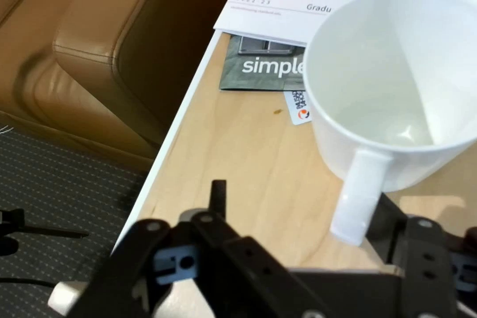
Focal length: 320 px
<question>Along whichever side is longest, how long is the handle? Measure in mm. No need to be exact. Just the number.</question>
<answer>41</answer>
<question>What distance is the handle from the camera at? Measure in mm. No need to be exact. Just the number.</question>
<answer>140</answer>
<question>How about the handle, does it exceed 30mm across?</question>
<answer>no</answer>
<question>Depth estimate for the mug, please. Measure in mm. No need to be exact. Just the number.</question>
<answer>188</answer>
